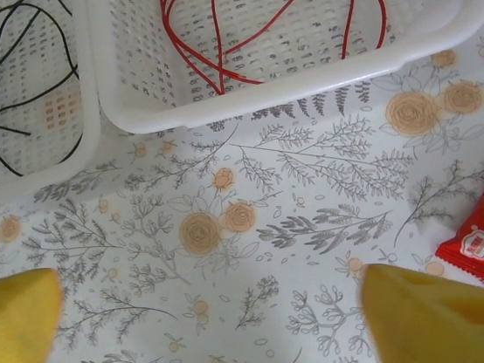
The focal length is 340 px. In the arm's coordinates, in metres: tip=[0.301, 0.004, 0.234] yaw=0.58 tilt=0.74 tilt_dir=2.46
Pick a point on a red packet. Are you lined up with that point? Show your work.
Red packet: pixel (466, 245)
Spot straight below the gripper: (278, 255)
Offset right in the picture ≈ 0.138 m
Offset up in the picture ≈ 0.006 m
Picture right, in the arm's axes = (cos(yaw), sin(yaw)) = (cos(0.58), sin(0.58)) = (0.836, 0.548)
Picture up, in the arm's axes = (-sin(yaw), cos(yaw)) = (-0.548, 0.836)
Move = offset right · picture right + offset up · picture up = 0.138 · (0.836, 0.548) + 0.006 · (-0.548, 0.836) = (0.112, 0.081) m
New position = tip + move = (0.301, 0.004) + (0.112, 0.081) = (0.413, 0.085) m
Distance to move = √(0.112² + 0.081²) = 0.138 m
Lined up (within 0.02 m)? 0.138 ≥ 0.02, so no
